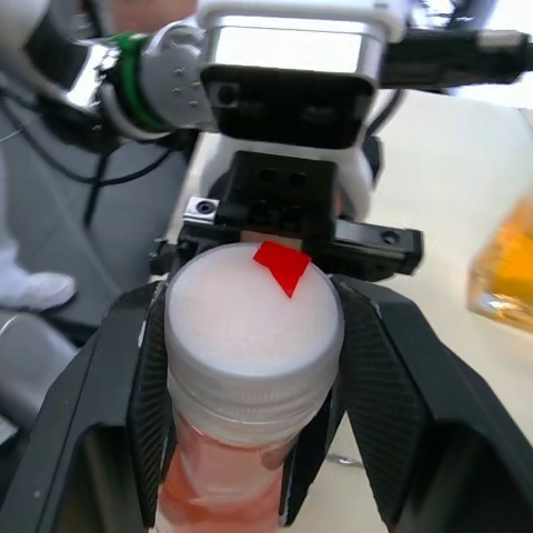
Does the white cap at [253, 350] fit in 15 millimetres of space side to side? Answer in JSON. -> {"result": false}
